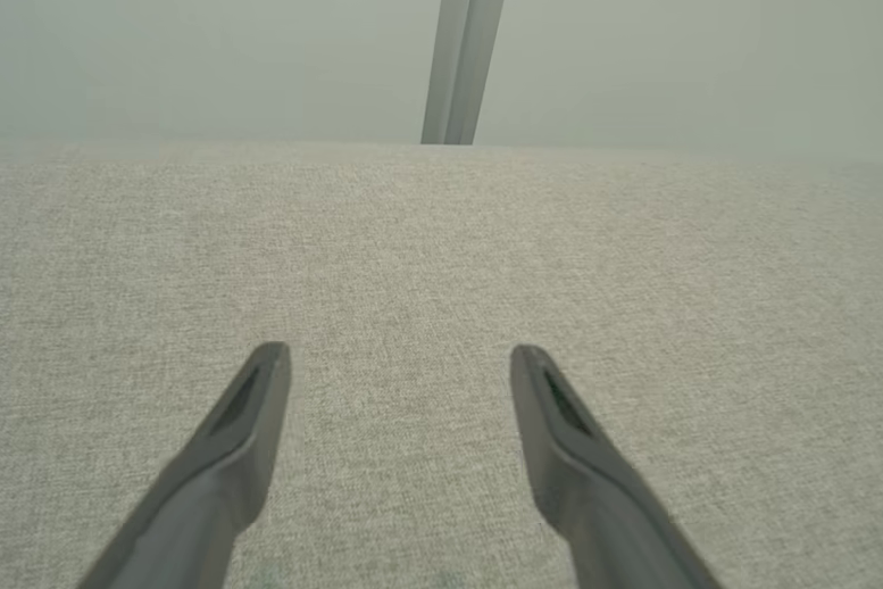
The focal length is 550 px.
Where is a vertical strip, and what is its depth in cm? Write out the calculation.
Pixel: (466, 42)
Endpoints: (435, 37), (494, 46)
Size in pixels = √((494 − 435)² + (46 − 37)²) = 60 px
Real size ≈ 7.2 cm
Distance = focal length × real size / size in pixels = 550 × 7.2 / 60 = 66.0 cm
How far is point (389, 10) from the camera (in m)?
0.59
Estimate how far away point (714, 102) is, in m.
0.73
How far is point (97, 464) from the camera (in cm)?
15.7
